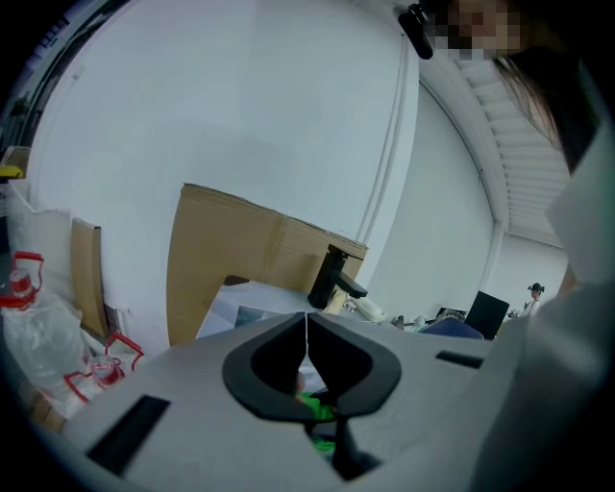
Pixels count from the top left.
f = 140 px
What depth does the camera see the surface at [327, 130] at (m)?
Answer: Roughly 0.412 meters.
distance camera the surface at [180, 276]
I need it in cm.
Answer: Roughly 34.8 centimeters.
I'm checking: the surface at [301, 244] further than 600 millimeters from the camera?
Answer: No.
